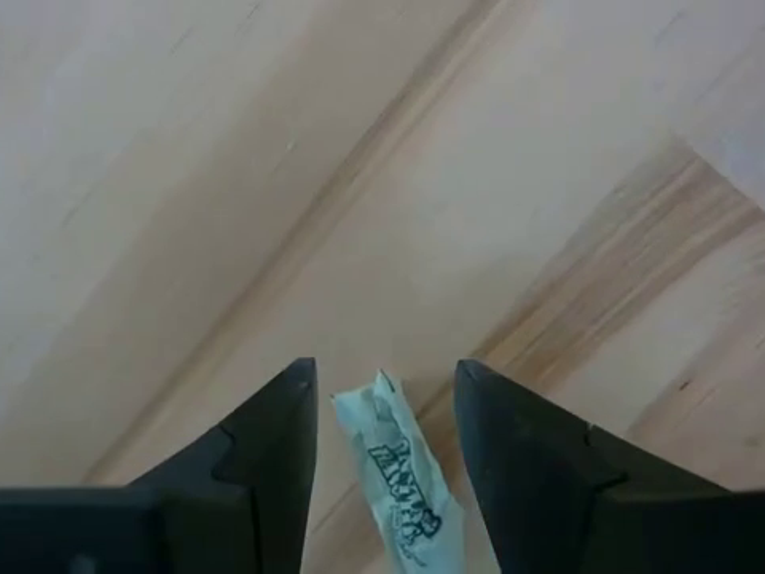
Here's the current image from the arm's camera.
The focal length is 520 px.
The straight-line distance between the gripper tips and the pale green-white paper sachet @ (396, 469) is 3.1 cm.
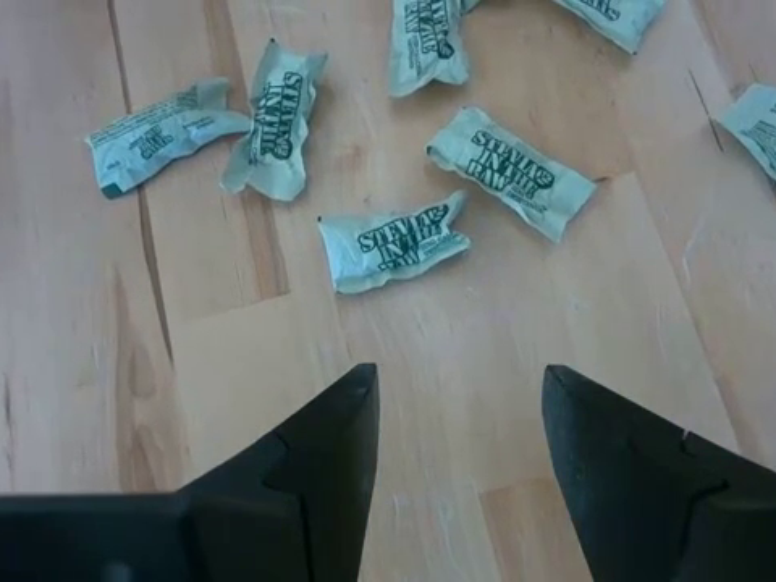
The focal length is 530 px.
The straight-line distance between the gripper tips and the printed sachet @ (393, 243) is 7.5 cm.
